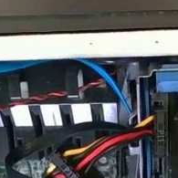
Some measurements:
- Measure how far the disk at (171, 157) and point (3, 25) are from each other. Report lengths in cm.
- Approximately 10.3cm.
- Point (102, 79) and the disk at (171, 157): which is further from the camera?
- Point (102, 79).
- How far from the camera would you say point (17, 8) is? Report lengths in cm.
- Approximately 16.0cm.
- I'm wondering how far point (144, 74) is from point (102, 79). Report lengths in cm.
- Approximately 5.8cm.
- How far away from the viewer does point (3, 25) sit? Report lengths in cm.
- Approximately 16.4cm.
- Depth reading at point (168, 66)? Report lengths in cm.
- Approximately 17.4cm.
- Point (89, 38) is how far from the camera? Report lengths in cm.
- Approximately 15.9cm.
